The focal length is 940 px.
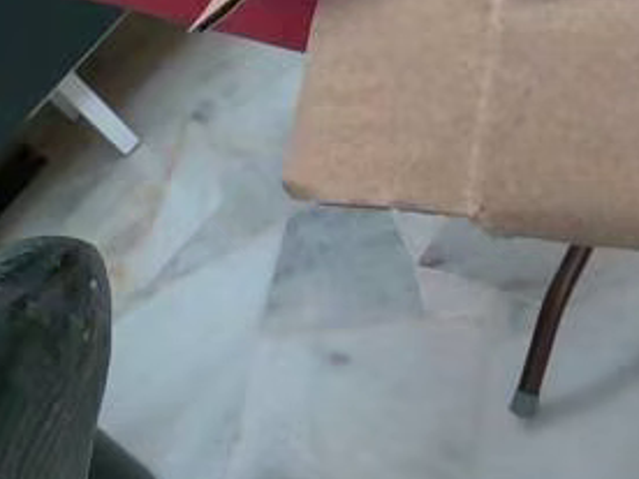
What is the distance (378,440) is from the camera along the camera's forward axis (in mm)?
1004

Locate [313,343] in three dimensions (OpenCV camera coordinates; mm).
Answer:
(-9, 128, 1141)

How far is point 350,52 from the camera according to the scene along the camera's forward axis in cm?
10.8

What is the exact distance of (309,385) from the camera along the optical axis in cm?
110.5

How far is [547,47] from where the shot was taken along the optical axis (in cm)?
8.3

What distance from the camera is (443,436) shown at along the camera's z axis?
3.163 ft

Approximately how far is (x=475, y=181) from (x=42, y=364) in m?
0.040

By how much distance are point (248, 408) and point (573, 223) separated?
1082 millimetres

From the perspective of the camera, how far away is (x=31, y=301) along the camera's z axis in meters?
0.074

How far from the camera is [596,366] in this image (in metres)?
0.917

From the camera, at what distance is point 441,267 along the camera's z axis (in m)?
1.103

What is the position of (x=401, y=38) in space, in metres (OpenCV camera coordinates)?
(0.008, -0.021, 0.100)

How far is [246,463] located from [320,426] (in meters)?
0.104

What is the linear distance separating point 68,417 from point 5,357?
0.011 m

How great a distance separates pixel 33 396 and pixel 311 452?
1000 mm

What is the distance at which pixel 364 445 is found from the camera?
101.0cm

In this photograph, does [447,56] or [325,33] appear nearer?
[447,56]

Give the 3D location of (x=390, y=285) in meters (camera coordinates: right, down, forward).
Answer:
(0.083, 0.056, 1.132)

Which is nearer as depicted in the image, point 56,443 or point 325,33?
point 56,443

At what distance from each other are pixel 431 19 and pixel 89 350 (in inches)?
1.88
